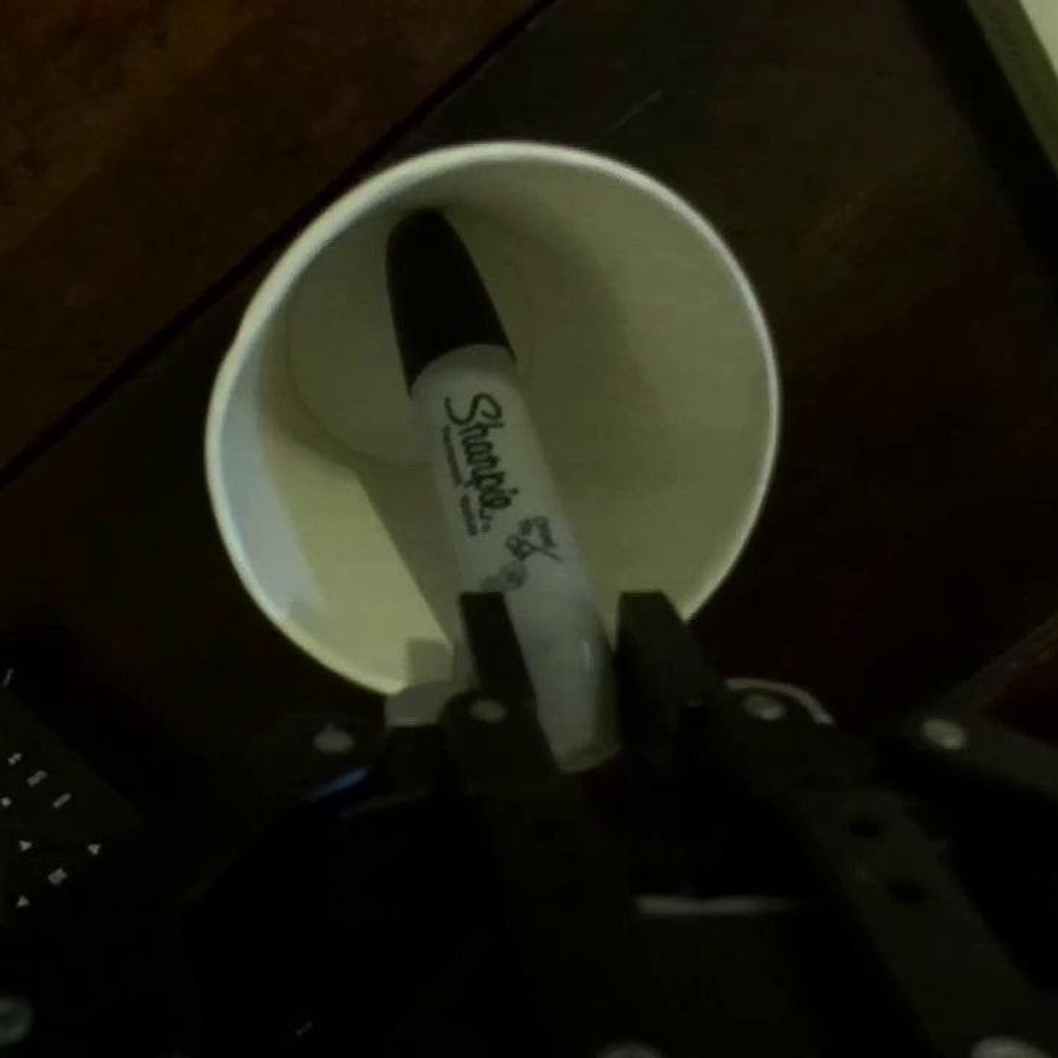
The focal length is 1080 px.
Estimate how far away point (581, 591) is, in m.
0.18
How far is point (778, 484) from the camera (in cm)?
29.5
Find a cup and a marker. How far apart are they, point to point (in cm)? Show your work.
Cup: at (622, 296), depth ≈ 19.9 cm
Marker: at (510, 531), depth ≈ 18.4 cm
Gap in the image plane ≈ 4.9 cm
Depth gap = 19.9 - 18.4 = 1.5 cm
Total distance = √(gap in the image plane² + depth gap²) = √(4.9² + 1.5²) = 5.1 cm
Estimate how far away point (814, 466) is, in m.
0.29
